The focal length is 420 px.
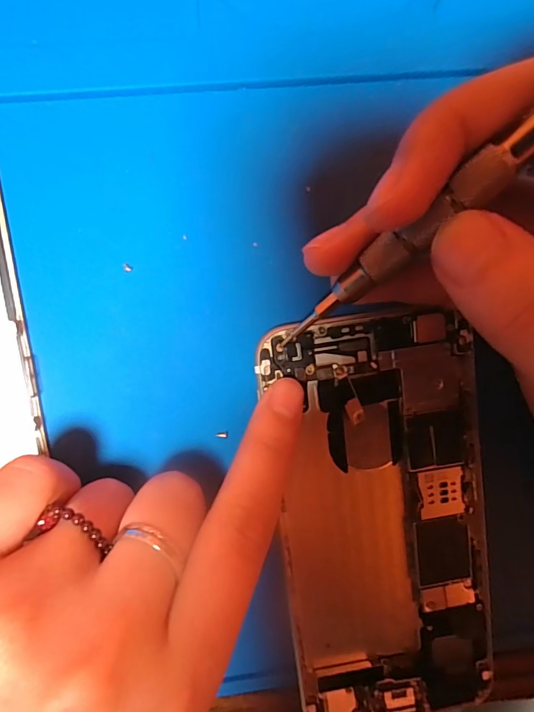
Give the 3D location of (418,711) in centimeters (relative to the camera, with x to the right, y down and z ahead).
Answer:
(5.2, 12.2, 13.6)

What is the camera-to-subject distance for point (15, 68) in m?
0.116

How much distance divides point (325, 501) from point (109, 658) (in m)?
0.078

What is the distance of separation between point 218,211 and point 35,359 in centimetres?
6.8

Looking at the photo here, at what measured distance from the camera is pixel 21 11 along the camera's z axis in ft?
0.379

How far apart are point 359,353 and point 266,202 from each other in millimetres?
53

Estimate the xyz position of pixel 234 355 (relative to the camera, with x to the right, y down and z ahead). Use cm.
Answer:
(-1.0, 0.1, 12.7)

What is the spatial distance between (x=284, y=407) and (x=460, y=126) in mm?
72

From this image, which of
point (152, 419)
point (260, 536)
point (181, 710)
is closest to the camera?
point (181, 710)

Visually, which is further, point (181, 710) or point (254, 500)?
point (254, 500)

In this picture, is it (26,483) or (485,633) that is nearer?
(26,483)

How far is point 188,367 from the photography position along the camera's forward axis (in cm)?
12.7

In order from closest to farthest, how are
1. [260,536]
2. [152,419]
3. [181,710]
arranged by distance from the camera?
[181,710], [260,536], [152,419]

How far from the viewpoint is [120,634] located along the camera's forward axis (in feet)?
0.245

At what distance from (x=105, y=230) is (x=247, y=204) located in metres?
0.041

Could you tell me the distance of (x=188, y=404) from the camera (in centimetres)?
12.6

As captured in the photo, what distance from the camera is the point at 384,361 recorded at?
0.133 metres

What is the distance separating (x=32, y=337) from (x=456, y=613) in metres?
0.161

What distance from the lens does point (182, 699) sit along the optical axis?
76 millimetres

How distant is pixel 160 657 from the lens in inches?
3.03

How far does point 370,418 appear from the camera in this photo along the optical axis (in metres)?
0.136

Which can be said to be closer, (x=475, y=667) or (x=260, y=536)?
(x=260, y=536)

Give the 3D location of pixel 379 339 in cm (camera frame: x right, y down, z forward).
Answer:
(3.3, -0.4, 13.3)
